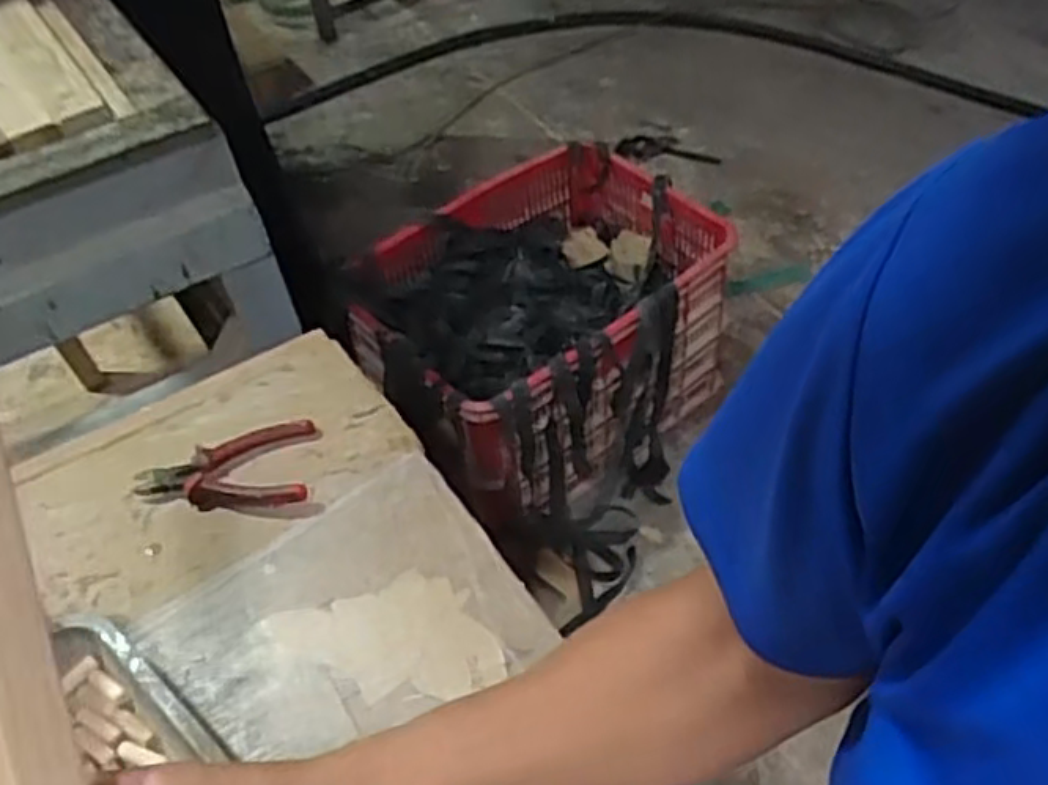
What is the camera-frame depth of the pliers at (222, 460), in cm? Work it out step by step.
Edges: (137, 476), (317, 439)
Physical span across the line of sight ≈ 16.1 cm
Span in the image = √((317 - 137)² + (476 - 439)²) = 184 px
Focal length ≈ 960 px
Distance from the camera = focal length · physical span / span in the image = 960 · 16.1 / 184 = 84.0 cm
